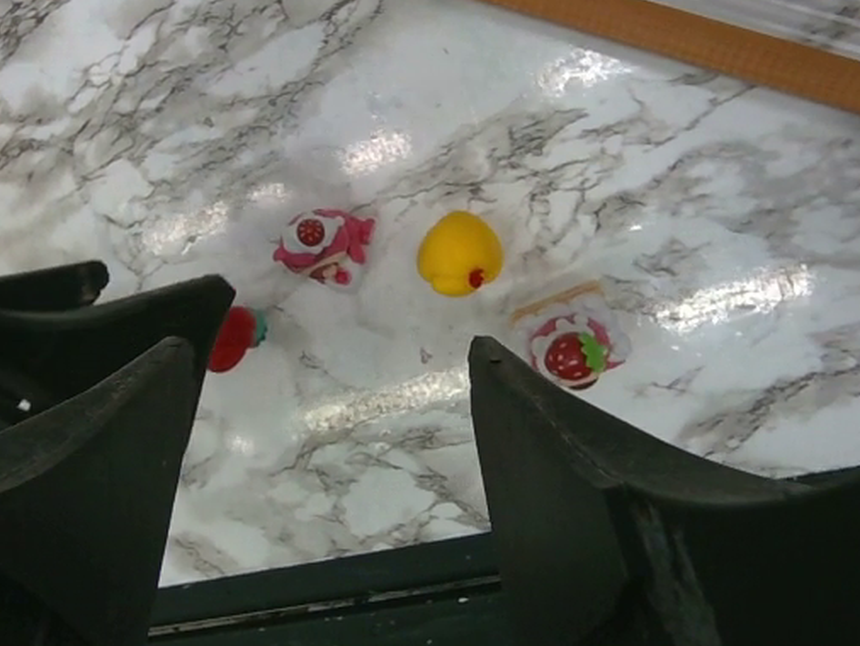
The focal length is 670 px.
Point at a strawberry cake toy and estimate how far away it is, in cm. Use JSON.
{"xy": [323, 242], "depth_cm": 32.1}
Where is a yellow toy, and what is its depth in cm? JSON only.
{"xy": [459, 259], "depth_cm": 30.9}
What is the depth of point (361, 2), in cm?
35.6
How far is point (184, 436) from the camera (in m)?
0.14
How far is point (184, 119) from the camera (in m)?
0.39
